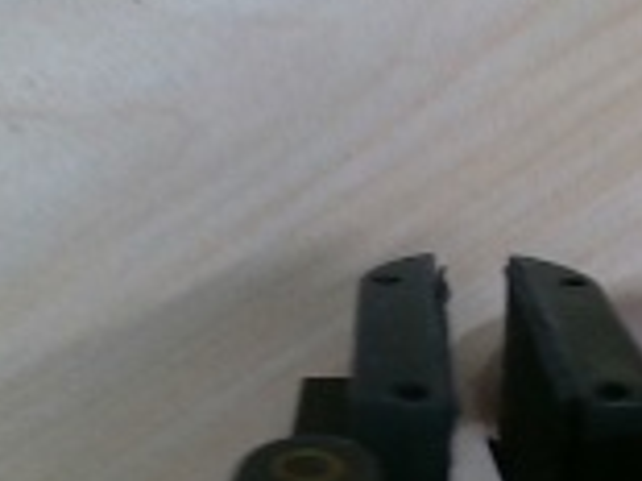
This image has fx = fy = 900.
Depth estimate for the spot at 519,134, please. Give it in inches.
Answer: about 4.9 in
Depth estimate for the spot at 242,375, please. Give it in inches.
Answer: about 4.5 in
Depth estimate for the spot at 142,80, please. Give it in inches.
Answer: about 4.7 in
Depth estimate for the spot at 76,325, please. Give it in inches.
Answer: about 4.5 in
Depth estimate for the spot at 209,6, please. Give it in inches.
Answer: about 4.8 in
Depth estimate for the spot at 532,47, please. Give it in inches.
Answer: about 4.9 in
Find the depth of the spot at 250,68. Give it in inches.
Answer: about 4.8 in
